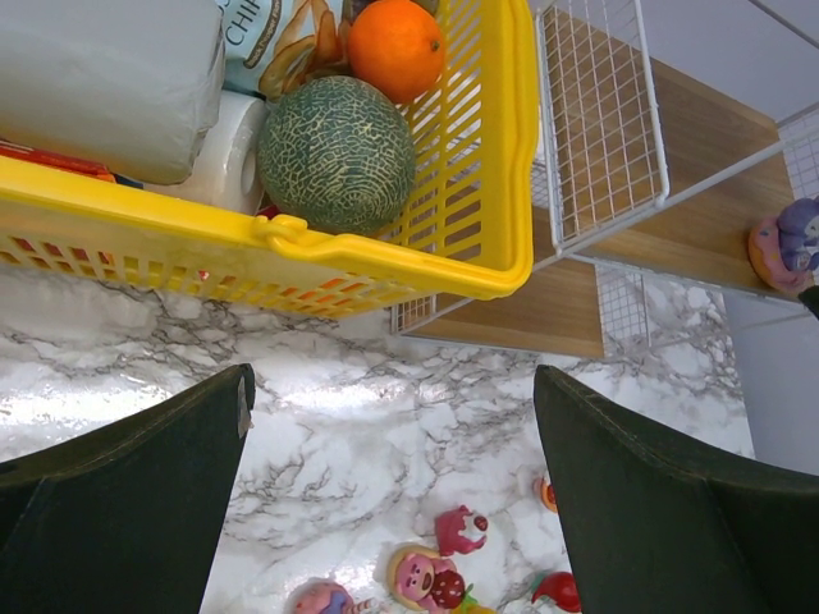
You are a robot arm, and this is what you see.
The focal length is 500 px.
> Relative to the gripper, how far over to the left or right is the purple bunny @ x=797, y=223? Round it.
right 0.30 m
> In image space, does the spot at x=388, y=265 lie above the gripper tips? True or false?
true
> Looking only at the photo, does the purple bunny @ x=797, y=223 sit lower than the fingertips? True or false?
false
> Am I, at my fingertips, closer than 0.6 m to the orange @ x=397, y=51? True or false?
true
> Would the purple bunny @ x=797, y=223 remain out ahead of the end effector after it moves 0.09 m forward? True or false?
true
